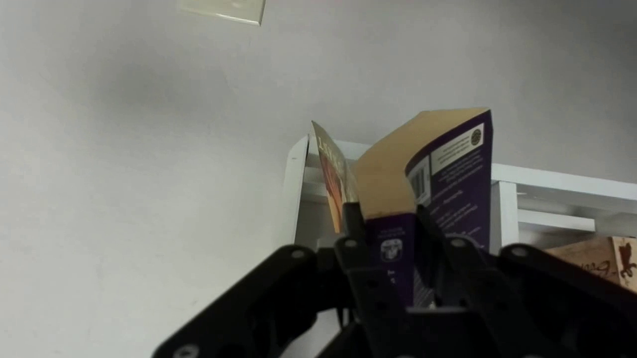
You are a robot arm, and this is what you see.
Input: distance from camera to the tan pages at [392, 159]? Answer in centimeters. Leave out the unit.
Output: 17.5
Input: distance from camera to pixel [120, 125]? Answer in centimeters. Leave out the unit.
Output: 53.0
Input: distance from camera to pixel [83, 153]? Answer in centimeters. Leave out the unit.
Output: 51.6
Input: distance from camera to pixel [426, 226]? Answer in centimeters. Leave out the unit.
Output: 14.2
